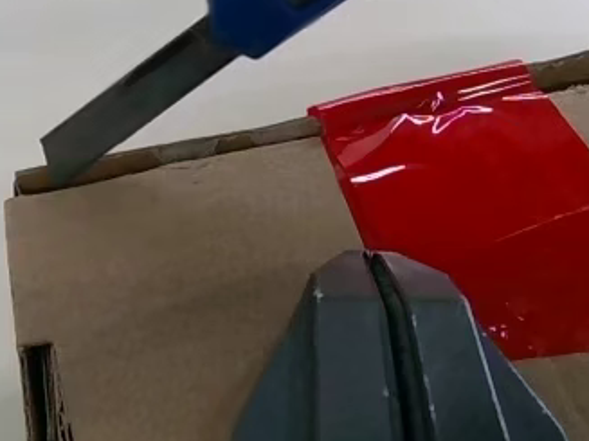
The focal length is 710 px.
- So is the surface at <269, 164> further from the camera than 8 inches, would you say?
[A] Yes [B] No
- B
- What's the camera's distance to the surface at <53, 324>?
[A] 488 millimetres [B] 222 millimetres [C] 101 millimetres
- C
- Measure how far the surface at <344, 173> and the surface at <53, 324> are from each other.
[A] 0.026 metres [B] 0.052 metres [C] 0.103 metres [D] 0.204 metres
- B
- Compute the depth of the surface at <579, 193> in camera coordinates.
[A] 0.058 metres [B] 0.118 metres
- B
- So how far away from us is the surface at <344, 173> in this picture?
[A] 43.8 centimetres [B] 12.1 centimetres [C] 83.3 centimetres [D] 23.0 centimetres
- B
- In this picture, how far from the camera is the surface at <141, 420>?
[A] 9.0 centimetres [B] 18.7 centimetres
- A
